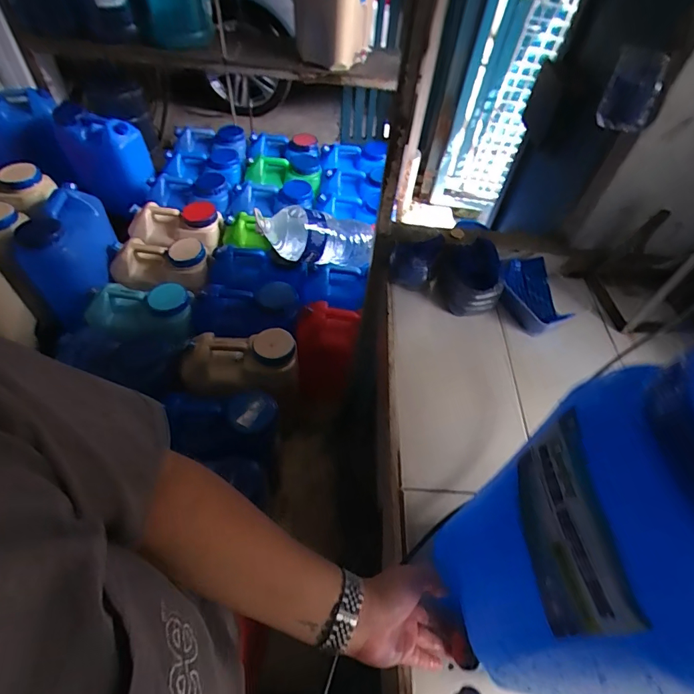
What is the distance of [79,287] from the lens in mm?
1261

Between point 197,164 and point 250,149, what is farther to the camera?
point 250,149

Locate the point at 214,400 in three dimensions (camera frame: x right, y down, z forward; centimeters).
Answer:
(-35.3, 14.3, 110.6)

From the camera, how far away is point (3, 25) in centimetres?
183.3

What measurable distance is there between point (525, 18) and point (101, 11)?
70.25 inches

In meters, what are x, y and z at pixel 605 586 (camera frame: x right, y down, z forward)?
(0.129, 0.119, 0.208)

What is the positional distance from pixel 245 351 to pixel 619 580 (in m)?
1.09

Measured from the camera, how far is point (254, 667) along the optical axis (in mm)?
941

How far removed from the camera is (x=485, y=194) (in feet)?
7.36

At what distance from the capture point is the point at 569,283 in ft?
2.72

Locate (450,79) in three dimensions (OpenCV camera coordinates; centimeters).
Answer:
(45.8, -118.4, 184.5)

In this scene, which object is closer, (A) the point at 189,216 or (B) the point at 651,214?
(B) the point at 651,214

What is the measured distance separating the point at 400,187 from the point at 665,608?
2.15 m

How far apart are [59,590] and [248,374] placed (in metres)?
1.04

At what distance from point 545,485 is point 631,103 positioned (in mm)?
618

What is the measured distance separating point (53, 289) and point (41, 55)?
1.47 metres

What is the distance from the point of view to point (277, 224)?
1.34 metres

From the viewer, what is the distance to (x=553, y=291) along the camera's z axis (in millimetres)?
807

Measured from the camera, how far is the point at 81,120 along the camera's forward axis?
1.64m

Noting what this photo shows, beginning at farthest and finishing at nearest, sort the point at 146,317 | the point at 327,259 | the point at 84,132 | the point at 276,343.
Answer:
the point at 84,132, the point at 327,259, the point at 146,317, the point at 276,343

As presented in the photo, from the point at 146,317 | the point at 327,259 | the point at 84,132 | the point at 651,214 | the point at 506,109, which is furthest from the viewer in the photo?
the point at 506,109

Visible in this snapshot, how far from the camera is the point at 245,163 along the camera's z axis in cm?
188.4

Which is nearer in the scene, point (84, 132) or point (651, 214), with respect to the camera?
point (651, 214)
